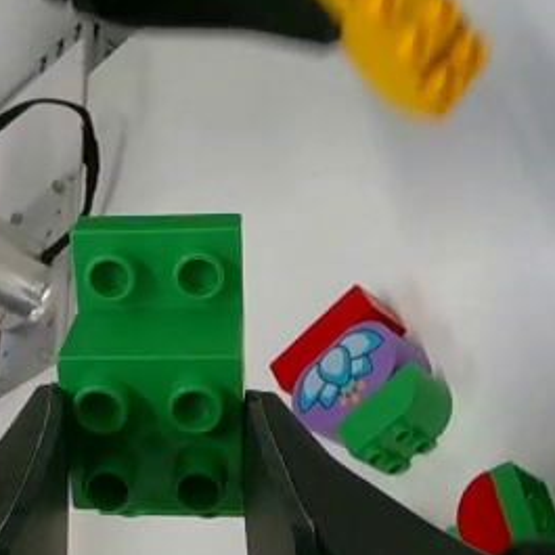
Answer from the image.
how big is the green lego located at (153, 348) lengthwise
Answer:
53 mm.
Could a parallel gripper set to 20 mm close around the green lego located at (153, 348)?
Answer:
No.
Camera-to-green lego located at (153, 348) range?
Answer:
139 mm.
